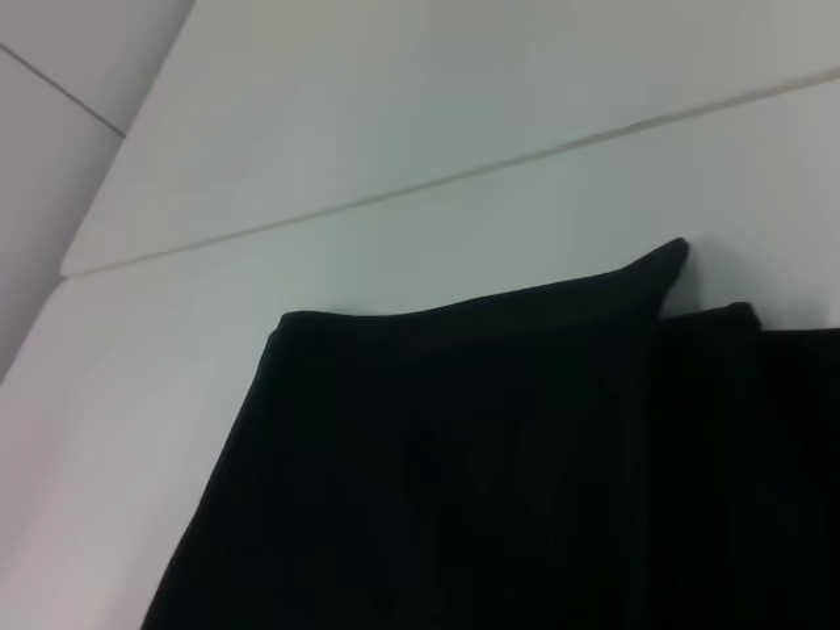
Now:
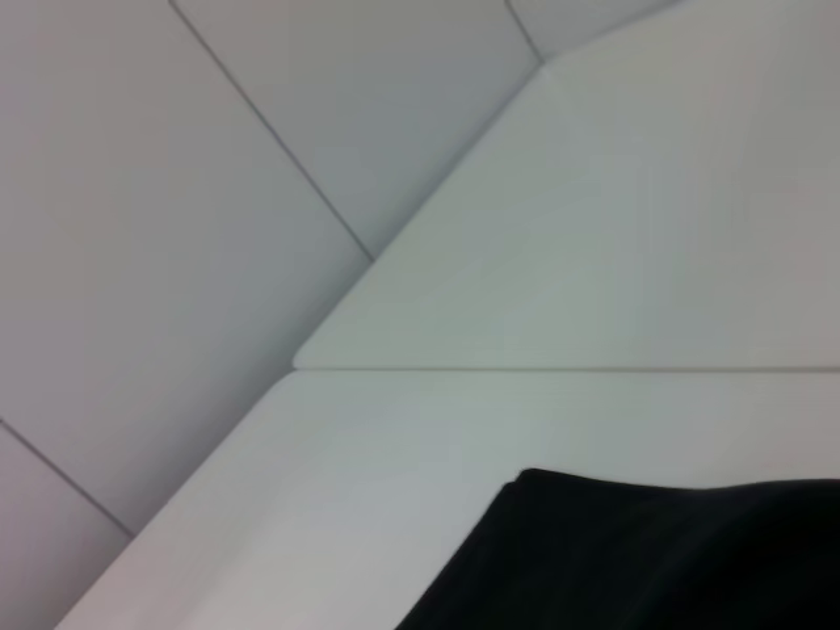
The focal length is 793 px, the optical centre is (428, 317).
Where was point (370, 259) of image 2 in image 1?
[120, 135]
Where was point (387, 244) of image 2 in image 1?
[137, 114]
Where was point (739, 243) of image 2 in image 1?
[474, 33]
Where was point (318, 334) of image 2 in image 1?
[80, 233]
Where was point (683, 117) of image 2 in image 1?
out of view
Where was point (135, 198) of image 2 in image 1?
out of view
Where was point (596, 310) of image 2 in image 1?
[350, 139]
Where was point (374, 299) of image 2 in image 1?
[132, 180]
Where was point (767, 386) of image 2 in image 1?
[513, 180]
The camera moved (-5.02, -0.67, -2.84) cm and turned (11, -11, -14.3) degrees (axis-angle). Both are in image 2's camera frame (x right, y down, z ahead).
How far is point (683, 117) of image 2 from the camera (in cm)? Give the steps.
Match in image 1: out of view, so can't triangulate
Depth ≈ 71.9 cm
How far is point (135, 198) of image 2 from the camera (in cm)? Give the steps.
Match in image 1: out of view, so can't triangulate
Depth ≈ 78.0 cm
